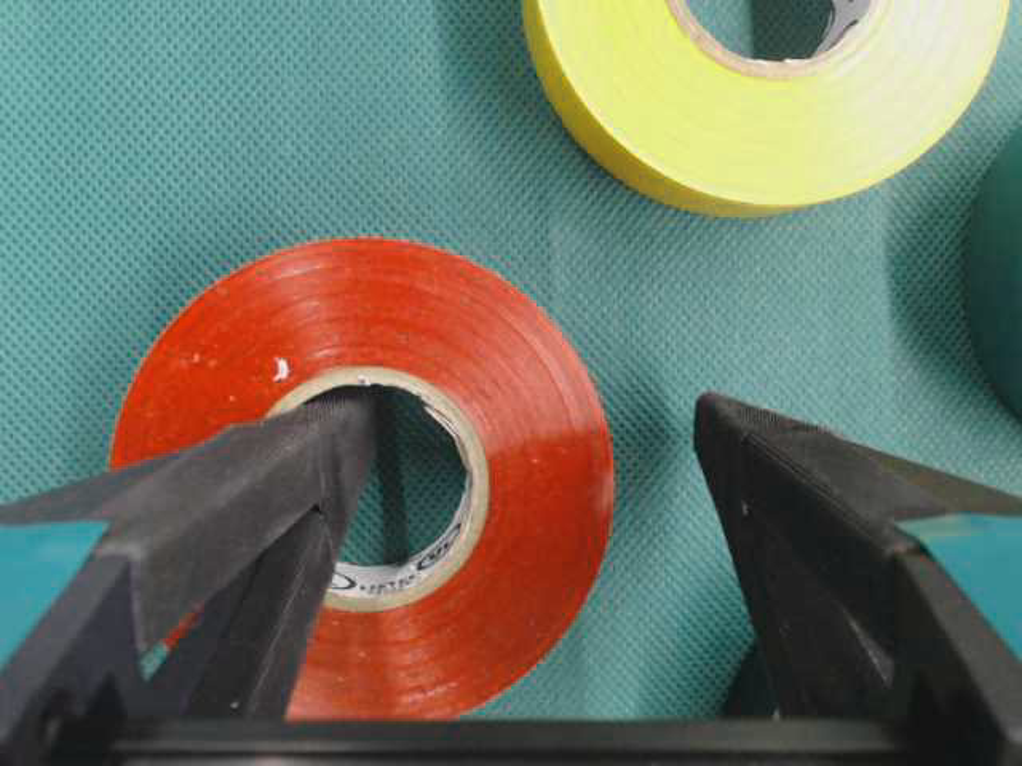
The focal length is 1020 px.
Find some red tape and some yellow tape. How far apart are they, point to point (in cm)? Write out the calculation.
Red tape: pixel (511, 431), depth ≈ 15.1 cm
Yellow tape: pixel (639, 114), depth ≈ 14.9 cm
Gap across the image ≈ 5.0 cm
Depth gap = 15.1 − 14.9 = 0.2 cm
Straight-line distance = √(gap across the image² + depth gap²) = √(5.0² + 0.2²) = 5.0 cm
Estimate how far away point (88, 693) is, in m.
0.082
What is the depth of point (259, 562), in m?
0.139
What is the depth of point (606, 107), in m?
0.148
